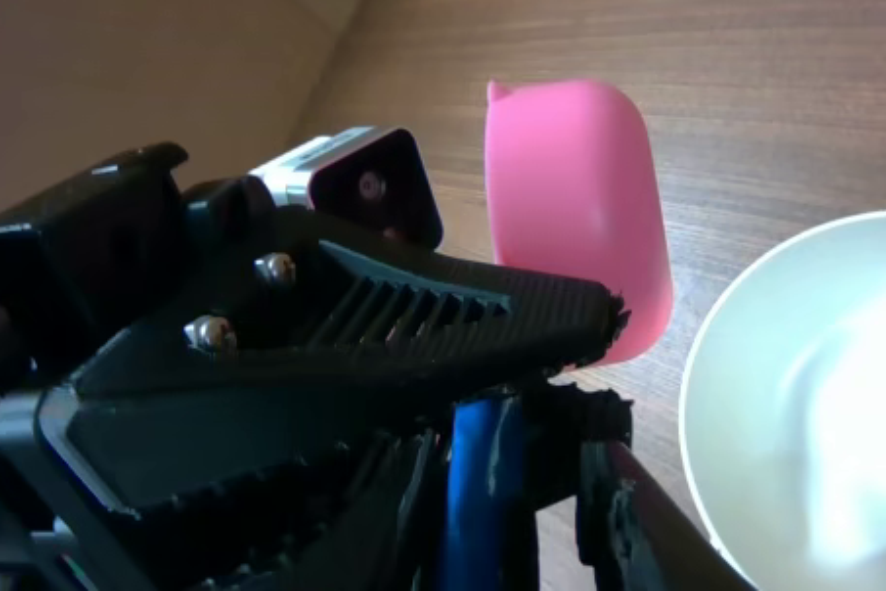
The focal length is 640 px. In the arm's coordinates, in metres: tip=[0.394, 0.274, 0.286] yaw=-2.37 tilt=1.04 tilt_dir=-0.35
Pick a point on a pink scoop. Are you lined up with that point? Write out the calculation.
Pink scoop: pixel (568, 153)
Spot straight below the gripper: (515, 470)
Offset right in the picture: about 0.003 m
Offset up in the picture: about 0.061 m
Picture right, in the arm's axes = (cos(yaw), sin(yaw)) = (cos(-2.37), sin(-2.37)) = (-0.717, -0.697)
Picture up, in the arm's axes = (-sin(yaw), cos(yaw)) = (0.697, -0.717)
Move = offset right * picture right + offset up * picture up = 0.003 * (-0.717, -0.697) + 0.061 * (0.697, -0.717) = (0.040, -0.046) m
Target = tip + move = (0.394, 0.274) + (0.040, -0.046) = (0.434, 0.228) m
Distance to move = sqrt(0.040^2 + (-0.046)^2) = 0.061 m
Lined up (within 0.02 m)? 0.061 >= 0.02, so no
